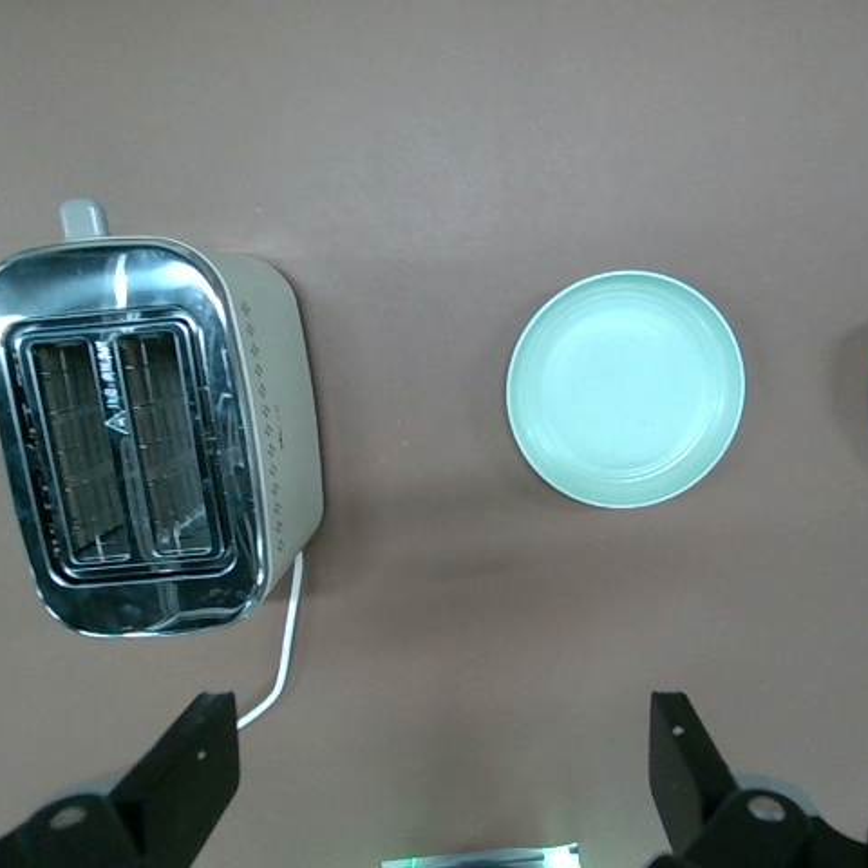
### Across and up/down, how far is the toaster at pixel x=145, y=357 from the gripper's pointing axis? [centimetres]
20.1 to the left, 9.1 up

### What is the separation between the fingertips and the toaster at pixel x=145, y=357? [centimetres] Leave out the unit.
34.9

